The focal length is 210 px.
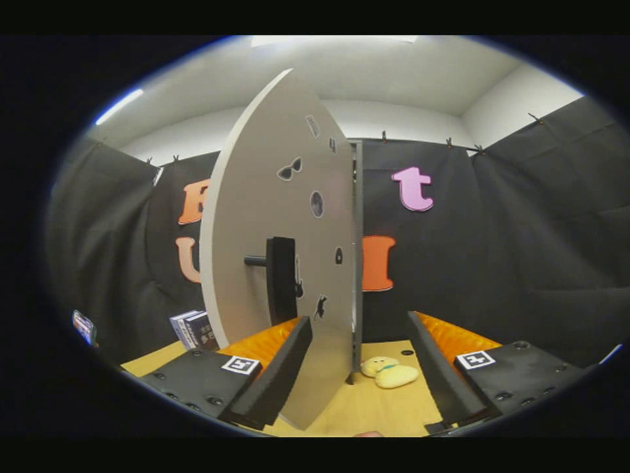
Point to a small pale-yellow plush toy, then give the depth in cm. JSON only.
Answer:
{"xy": [390, 373], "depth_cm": 57.7}

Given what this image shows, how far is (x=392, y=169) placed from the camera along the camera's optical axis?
0.95 m

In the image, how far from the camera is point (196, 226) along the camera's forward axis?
1041 mm

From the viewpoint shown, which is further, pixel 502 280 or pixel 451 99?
pixel 451 99

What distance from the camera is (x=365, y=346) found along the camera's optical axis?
89.2cm

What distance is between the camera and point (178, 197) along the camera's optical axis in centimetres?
111.8

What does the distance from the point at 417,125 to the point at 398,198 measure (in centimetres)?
159.8

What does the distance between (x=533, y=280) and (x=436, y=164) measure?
2.707 feet

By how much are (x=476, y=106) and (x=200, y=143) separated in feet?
9.78

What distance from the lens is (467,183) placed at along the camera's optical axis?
0.89 metres

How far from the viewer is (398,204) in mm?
925

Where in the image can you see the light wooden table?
(364,408)

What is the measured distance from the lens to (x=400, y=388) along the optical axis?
522 millimetres

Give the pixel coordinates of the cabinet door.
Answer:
[272, 263]

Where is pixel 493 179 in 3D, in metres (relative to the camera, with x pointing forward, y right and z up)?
(0.799, 0.904, 0.365)

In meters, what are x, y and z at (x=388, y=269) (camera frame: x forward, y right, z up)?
(0.915, 0.329, -0.168)

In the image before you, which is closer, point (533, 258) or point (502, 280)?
point (533, 258)

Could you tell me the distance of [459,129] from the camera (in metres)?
1.75

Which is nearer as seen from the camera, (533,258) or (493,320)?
(533,258)

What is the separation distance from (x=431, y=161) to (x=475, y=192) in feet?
0.99
